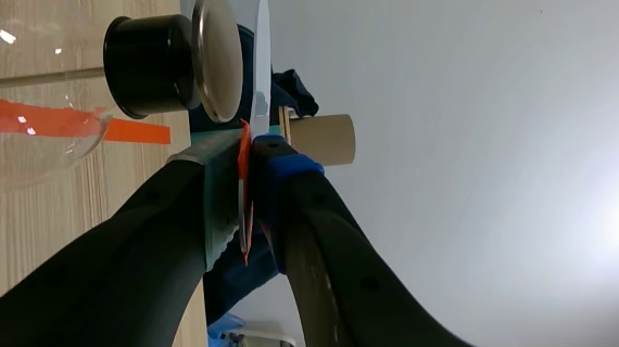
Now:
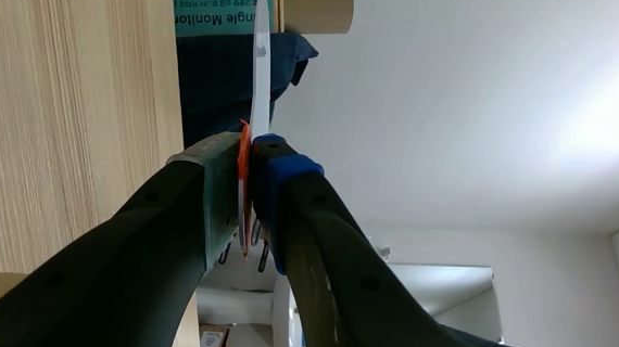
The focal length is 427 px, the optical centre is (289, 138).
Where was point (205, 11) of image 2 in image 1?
hidden
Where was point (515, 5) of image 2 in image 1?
[511, 117]
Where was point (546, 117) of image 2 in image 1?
[571, 220]
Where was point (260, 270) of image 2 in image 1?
out of view
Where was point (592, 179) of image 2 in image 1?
out of view
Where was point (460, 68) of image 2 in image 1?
[472, 180]
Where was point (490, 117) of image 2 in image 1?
[513, 226]
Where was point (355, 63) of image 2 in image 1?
[368, 185]
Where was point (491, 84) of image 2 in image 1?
[506, 192]
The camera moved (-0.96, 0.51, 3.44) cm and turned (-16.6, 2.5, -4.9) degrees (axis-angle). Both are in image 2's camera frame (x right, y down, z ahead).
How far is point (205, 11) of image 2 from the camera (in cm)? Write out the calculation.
In image 1: hidden, so can't triangulate
Depth by eye: about 54.5 cm
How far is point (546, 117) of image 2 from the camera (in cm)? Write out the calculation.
In image 1: (571, 220)
Lens distortion: small
Corrected for the turn = (571, 220) rotated by (16.6, -2.5, 4.9) degrees = (537, 117)
Parallax in x = 537 - 546 = -9 px, too small to triangulate
Depth by eye: about 143.2 cm
